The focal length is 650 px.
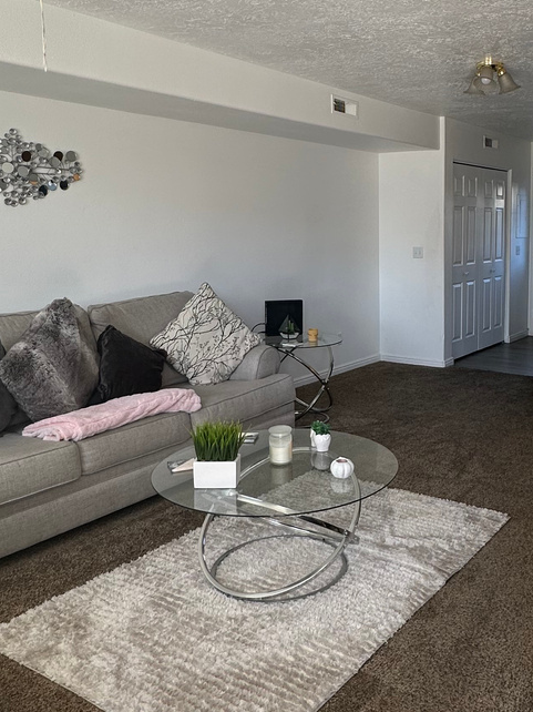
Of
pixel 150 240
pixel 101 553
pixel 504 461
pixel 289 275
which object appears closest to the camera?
pixel 101 553

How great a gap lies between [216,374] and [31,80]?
6.23 feet

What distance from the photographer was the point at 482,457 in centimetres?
391

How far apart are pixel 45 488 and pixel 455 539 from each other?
1.82m

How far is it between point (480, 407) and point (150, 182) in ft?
9.71

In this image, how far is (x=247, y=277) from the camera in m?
5.38

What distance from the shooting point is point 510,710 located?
75.0 inches

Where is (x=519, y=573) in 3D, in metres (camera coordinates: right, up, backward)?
(1.05, -0.88, -2.59)

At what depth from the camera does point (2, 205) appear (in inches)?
157

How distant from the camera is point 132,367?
388 centimetres

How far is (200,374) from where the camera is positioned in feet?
13.9

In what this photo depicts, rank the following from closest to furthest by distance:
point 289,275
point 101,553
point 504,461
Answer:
point 101,553
point 504,461
point 289,275

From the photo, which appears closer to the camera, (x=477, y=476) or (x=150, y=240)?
(x=477, y=476)

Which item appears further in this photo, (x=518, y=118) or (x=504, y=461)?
(x=518, y=118)

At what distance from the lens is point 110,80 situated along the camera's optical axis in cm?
354

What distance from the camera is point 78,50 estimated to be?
3.38 metres

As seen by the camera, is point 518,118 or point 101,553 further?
point 518,118

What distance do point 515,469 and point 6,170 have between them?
3363mm

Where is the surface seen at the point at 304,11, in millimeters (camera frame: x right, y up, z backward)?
(205, 1715, -3120)

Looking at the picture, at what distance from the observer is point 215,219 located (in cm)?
509

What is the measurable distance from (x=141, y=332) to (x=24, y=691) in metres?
2.36

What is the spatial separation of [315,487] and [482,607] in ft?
2.55

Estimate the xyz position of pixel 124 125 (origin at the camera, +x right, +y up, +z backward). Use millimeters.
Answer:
(-869, 1527, -4416)
